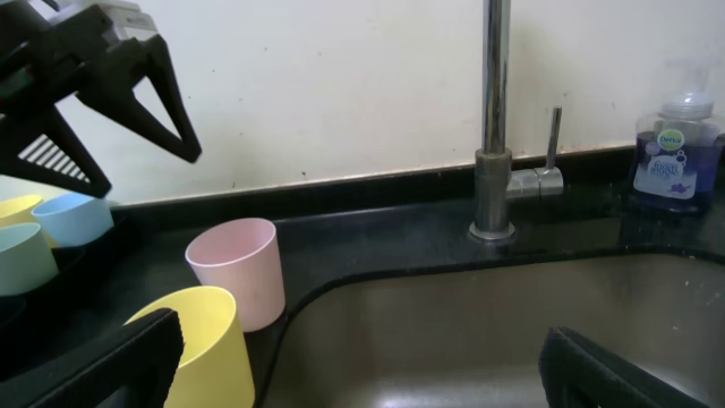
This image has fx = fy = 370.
Which is the far one, the surface at (232,83) or the surface at (278,299)? Tell me briefly.
The surface at (232,83) is further.
Can you tell how far the surface at (711,132) is from the camera? Tell me briefly.
Looks like 15.1 in.
Is the gap between the camera and the surface at (440,184) smaller than 9 in? Reply YES or NO.
NO
